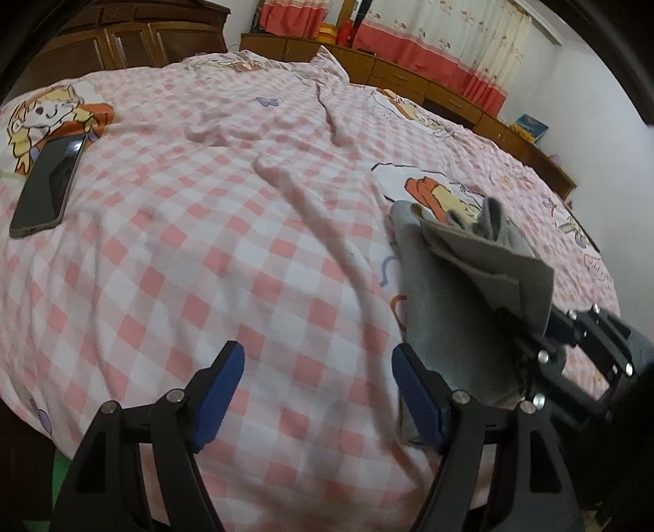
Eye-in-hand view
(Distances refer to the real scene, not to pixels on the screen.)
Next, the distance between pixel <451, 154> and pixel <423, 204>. About 358 mm, straight-line.
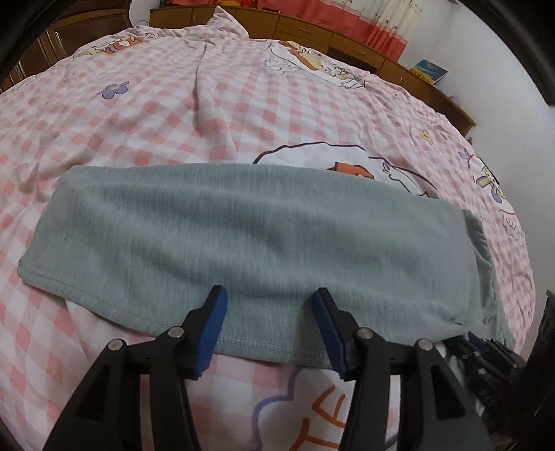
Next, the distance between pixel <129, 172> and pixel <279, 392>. About 203 mm, straight-line.
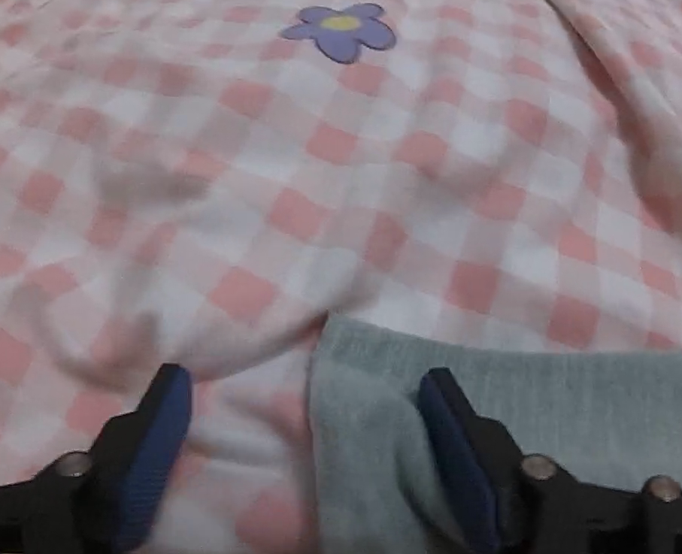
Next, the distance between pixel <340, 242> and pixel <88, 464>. About 94 mm, straight-line.
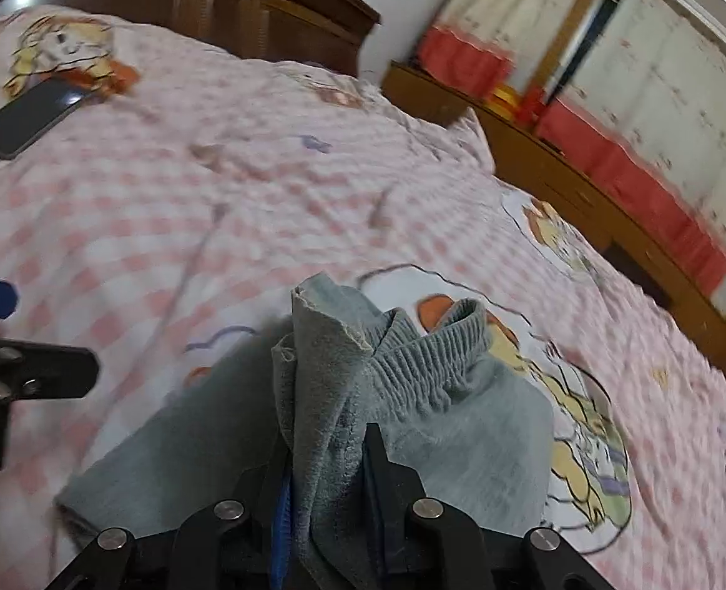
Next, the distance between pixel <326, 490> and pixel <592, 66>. About 2861 mm, straight-line.
